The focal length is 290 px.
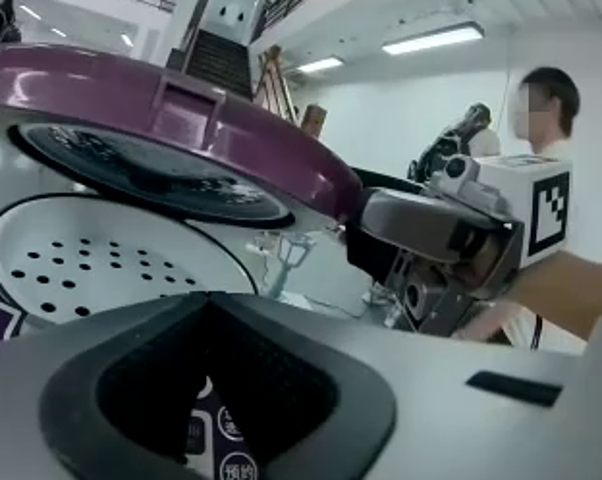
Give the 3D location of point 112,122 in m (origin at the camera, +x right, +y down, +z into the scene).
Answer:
(-0.073, -0.044, 0.092)

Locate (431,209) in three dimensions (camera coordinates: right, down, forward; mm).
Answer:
(76, -15, 176)

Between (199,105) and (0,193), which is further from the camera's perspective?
(0,193)

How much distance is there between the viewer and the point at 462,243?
18.7 centimetres

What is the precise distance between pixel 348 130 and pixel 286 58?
180.0 centimetres

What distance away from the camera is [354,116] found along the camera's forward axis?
13.583ft

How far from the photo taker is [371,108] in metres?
3.869

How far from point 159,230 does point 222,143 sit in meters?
0.236

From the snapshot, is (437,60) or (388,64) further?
(388,64)

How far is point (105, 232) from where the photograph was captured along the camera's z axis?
0.278 meters

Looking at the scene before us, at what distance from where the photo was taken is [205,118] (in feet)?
0.355

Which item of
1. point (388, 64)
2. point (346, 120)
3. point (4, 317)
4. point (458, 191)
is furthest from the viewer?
point (346, 120)

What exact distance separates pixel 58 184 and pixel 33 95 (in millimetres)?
2386

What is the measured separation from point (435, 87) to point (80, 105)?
3.700 meters

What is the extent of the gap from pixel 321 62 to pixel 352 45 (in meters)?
0.522

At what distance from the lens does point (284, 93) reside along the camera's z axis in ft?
10.994

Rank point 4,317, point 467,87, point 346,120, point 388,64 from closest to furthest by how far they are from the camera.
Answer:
1. point 4,317
2. point 467,87
3. point 388,64
4. point 346,120

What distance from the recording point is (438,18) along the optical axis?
241.2cm

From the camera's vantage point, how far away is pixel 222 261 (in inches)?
12.86

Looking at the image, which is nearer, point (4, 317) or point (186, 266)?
point (4, 317)

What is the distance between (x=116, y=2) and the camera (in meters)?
3.715

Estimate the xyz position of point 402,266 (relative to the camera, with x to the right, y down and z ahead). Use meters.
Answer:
(0.084, 0.024, 0.261)

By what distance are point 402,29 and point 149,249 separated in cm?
374.9
